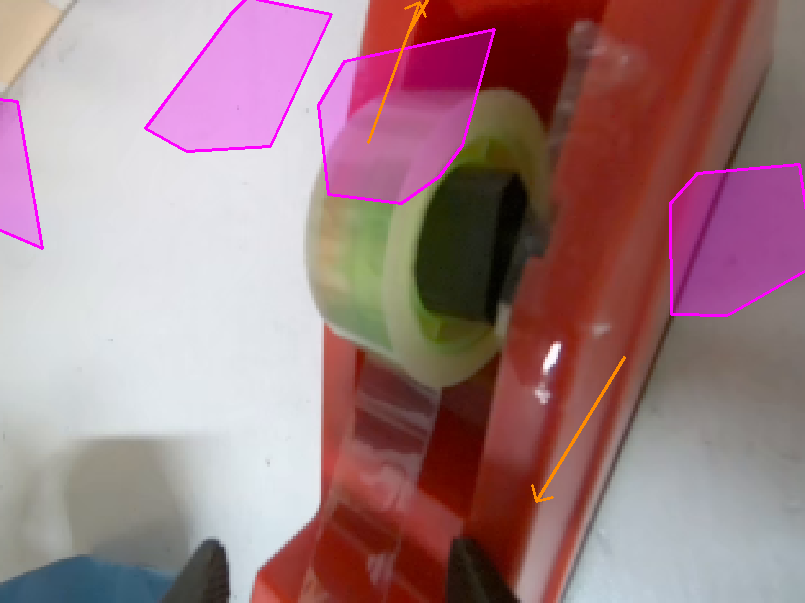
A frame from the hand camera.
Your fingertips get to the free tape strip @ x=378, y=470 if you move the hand 0.4 inches right, 0.3 inches up and 0.6 inches forward.
